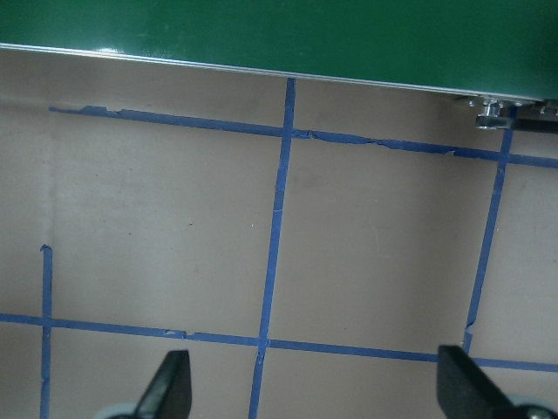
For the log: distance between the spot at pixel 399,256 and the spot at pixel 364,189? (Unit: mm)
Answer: 86 millimetres
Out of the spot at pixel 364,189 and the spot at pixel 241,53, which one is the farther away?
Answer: the spot at pixel 364,189
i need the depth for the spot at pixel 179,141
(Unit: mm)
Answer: 431 millimetres
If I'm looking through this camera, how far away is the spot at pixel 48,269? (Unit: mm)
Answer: 451 millimetres
